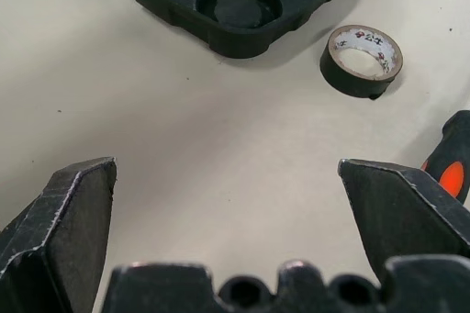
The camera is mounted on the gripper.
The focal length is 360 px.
Q1. Looking at the front of a transparency of this image, is the tape roll @ (368, 84) on the right or left of the screwdriver handle @ (450, 164)?
A1. left

Q2. Working rightmost-first in the camera view, which should be grasped before the other, the screwdriver handle @ (450, 164) or the tape roll @ (368, 84)?
A2. the screwdriver handle

Q3. If the photo is rotated 90 degrees clockwise, which ends up farther left: the tape roll @ (368, 84) or the screwdriver handle @ (450, 164)?
A3. the screwdriver handle

